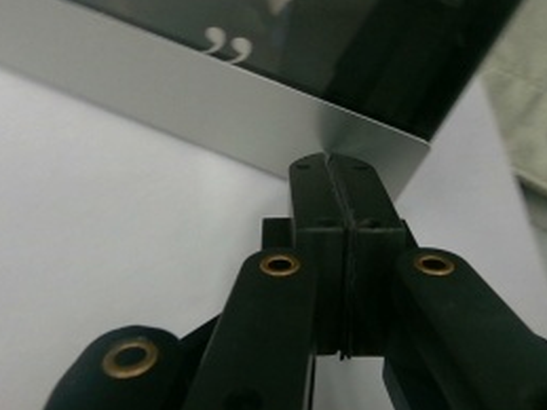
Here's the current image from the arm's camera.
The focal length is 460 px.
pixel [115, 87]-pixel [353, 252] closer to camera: Pixel [353, 252]
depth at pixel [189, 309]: 4.2 in
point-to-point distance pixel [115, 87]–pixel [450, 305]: 3.5 in
